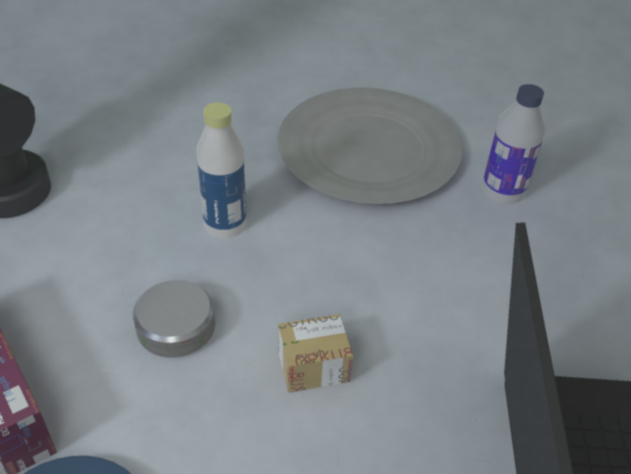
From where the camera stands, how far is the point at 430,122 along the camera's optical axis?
1087 millimetres

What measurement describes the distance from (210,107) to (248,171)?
0.198 meters

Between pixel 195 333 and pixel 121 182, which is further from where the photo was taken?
pixel 121 182

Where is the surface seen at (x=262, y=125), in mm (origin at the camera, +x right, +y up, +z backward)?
(-76, 159, -1089)

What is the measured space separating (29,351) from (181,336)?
16.6 centimetres

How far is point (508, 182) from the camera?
964 mm

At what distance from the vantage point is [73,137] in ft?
3.462

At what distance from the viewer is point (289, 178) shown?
101.0 centimetres

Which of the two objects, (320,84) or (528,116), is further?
(320,84)

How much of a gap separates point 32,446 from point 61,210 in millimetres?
347

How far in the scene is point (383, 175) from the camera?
101.5 cm

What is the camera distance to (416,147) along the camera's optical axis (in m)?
1.059

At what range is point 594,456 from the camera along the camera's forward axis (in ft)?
2.381

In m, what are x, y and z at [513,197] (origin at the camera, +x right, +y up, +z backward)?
(0.254, 0.051, -0.982)

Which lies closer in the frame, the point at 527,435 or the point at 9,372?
the point at 527,435

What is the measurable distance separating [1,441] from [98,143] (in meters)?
0.491

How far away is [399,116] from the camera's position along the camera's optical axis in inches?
43.41
